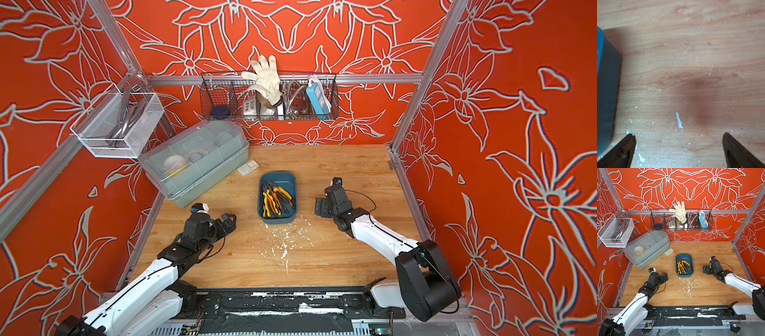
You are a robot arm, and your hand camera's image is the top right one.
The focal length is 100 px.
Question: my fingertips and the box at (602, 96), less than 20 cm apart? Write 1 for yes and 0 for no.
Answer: 1

